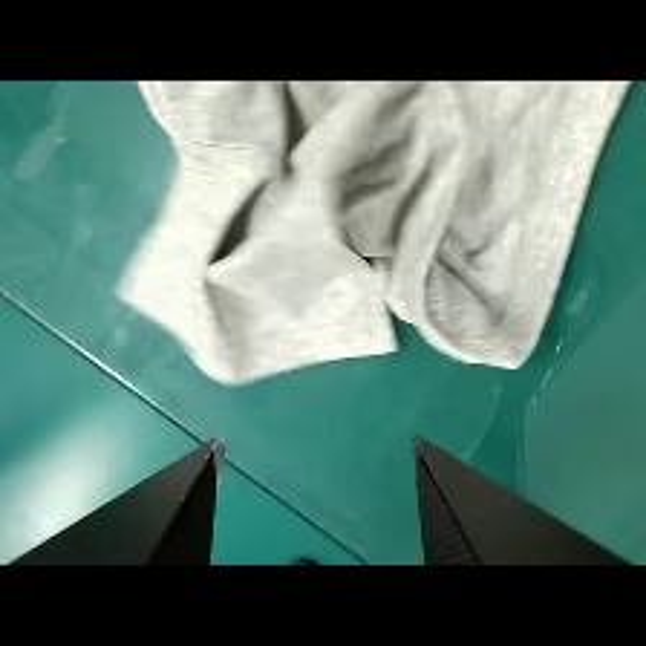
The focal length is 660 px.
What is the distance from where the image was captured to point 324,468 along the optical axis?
37.8 centimetres

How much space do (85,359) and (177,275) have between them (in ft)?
0.28

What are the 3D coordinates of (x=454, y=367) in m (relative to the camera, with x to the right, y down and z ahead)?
(0.090, 0.004, 0.339)

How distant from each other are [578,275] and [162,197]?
214 mm

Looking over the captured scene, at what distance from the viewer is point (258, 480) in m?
0.39

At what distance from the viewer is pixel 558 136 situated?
0.942ft

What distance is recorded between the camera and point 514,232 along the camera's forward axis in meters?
0.30

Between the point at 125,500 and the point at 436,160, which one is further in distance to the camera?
the point at 436,160

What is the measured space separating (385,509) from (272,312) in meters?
0.13

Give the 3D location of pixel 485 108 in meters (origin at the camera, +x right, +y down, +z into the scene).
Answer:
(0.091, -0.111, 0.293)

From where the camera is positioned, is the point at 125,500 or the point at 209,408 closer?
the point at 125,500

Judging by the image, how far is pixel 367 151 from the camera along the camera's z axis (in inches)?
12.41

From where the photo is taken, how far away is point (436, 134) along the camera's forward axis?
0.995 feet

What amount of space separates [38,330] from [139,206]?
0.11 m

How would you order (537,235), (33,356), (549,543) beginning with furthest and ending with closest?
(33,356) → (537,235) → (549,543)

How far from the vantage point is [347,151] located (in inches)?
12.51

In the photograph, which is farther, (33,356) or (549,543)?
(33,356)

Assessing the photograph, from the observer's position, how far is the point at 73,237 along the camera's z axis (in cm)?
38.2

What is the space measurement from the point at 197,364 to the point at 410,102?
180 millimetres

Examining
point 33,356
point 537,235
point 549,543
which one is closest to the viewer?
point 549,543

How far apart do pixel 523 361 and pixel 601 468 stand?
0.07 meters

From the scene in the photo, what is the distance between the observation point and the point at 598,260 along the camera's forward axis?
11.97 inches

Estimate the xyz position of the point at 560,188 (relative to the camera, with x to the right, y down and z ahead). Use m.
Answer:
(0.124, -0.075, 0.292)
